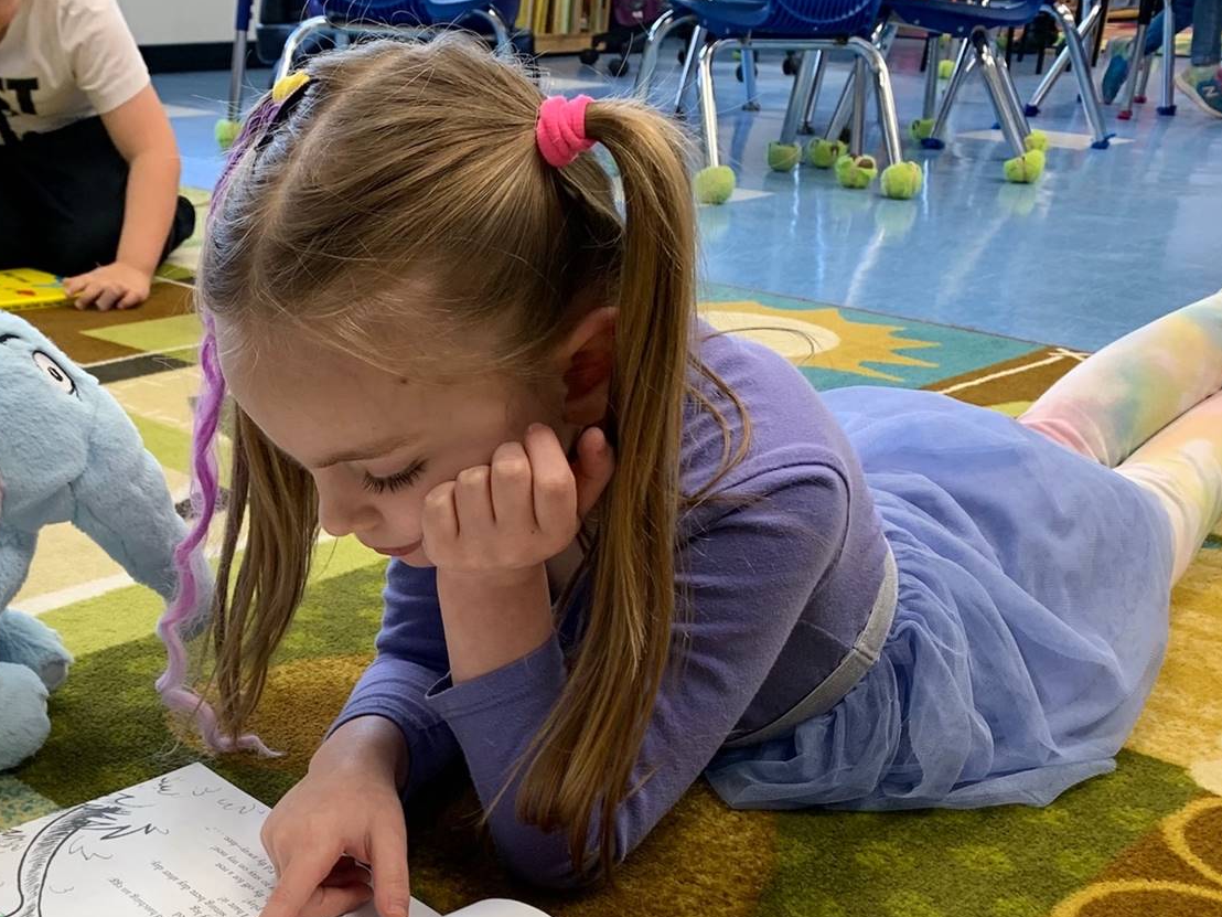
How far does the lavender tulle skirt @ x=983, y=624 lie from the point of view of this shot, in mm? 990
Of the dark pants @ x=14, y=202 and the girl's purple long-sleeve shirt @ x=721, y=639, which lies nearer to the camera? girl's purple long-sleeve shirt
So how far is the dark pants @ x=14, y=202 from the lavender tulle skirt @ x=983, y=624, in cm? 128.4
